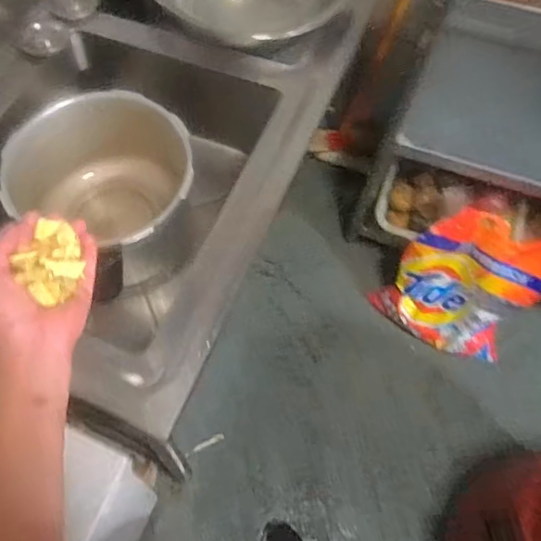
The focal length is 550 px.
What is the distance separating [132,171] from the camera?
989 mm

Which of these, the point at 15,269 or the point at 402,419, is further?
the point at 402,419

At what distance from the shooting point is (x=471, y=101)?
5.070 ft

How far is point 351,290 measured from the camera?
5.525 feet

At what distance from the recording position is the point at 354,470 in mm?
1452

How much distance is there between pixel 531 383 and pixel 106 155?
1324 millimetres

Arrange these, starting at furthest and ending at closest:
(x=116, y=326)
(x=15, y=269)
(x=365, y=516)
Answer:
(x=365, y=516)
(x=116, y=326)
(x=15, y=269)

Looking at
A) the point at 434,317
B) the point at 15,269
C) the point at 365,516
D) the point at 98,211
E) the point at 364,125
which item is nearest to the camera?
the point at 15,269

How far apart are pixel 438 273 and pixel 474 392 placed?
0.345m

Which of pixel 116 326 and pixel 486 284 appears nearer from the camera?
pixel 116 326

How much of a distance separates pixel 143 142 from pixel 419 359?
3.436 ft

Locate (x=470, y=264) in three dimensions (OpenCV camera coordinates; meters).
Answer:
(0.474, -0.015, 1.433)

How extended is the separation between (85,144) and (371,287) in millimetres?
1058

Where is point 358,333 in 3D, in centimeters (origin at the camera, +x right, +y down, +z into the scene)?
(24.1, 18.1, 163.7)

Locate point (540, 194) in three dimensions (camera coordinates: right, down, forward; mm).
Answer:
(607, -176, 1376)

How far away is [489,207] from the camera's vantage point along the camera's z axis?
1.504 m

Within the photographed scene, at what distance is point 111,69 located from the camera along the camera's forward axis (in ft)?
3.266

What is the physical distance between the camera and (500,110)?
1.532 m

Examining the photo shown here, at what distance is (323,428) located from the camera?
4.907 ft

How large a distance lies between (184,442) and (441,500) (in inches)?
25.45

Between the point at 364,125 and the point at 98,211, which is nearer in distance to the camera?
the point at 98,211

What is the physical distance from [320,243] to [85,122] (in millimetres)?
915

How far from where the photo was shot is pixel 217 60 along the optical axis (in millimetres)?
1014
